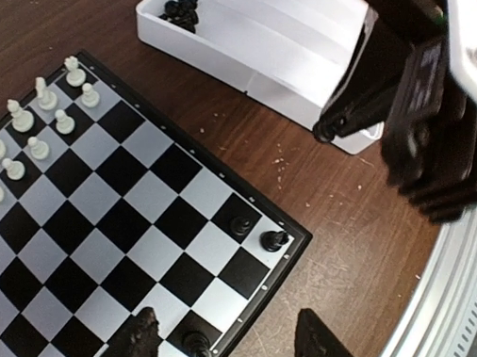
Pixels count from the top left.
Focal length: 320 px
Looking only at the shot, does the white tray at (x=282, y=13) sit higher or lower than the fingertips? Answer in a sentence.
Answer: The white tray at (x=282, y=13) is higher in the shot.
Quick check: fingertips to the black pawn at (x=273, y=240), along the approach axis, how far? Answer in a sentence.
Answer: The black pawn at (x=273, y=240) is 5.0 inches ahead.
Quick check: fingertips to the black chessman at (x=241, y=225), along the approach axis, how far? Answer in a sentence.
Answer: The black chessman at (x=241, y=225) is 5.5 inches ahead.
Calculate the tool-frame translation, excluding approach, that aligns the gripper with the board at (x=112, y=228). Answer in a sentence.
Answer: The alignment correction needed for the board at (x=112, y=228) in the gripper's own frame is 3.5 inches left and 2.2 inches down.
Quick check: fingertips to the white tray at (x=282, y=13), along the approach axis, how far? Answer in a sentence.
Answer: The white tray at (x=282, y=13) is 12.2 inches ahead.
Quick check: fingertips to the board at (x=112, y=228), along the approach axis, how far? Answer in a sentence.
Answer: The board at (x=112, y=228) is 4.9 inches ahead.
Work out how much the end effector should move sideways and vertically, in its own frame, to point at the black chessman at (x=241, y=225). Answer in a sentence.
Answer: The gripper should go 0.4 inches right and 2.4 inches down.
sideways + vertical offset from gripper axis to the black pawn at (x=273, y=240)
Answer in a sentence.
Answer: To line the gripper up with the black pawn at (x=273, y=240) in its own frame, it should move 1.4 inches right and 2.6 inches down.
